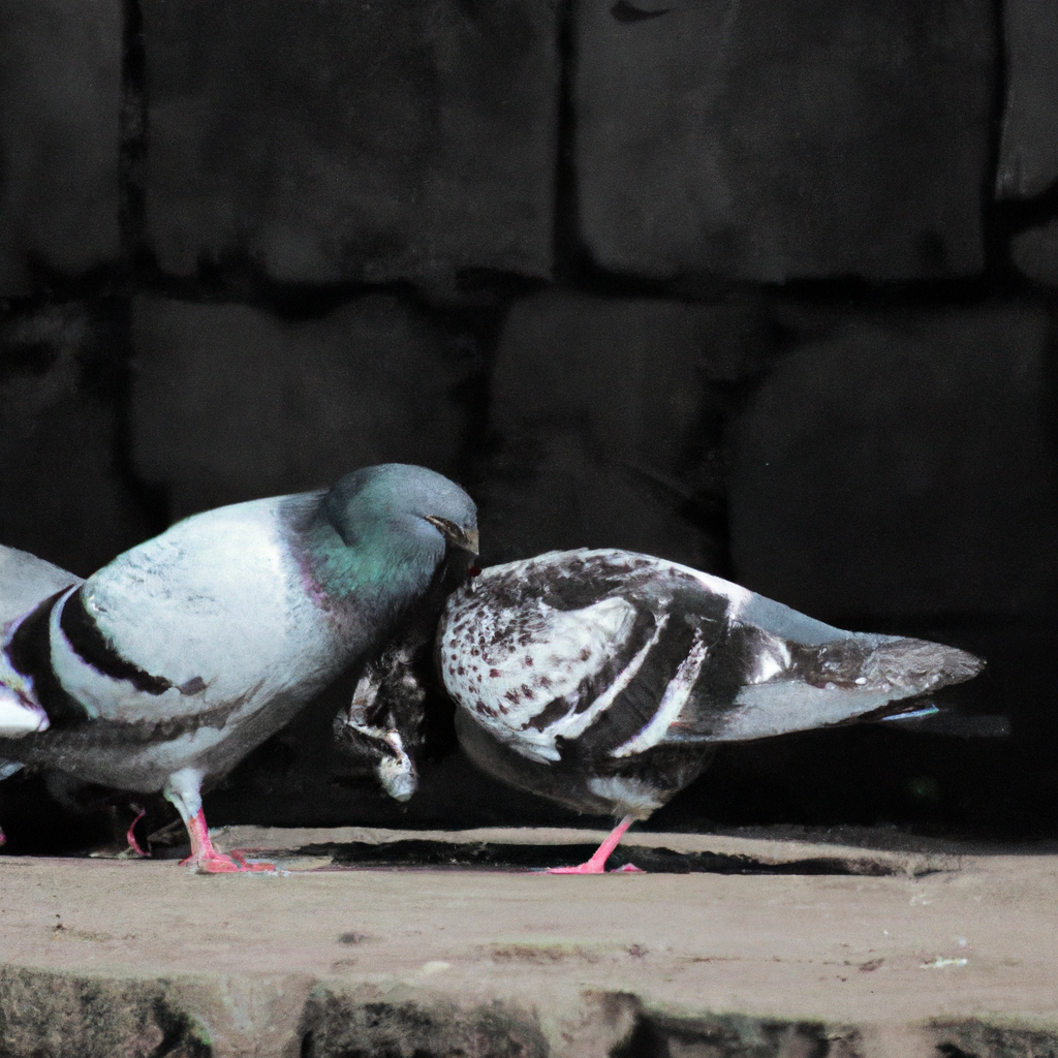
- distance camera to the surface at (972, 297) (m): 0.89
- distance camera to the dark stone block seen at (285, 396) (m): 0.92
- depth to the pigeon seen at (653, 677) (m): 0.82
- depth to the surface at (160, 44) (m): 0.90
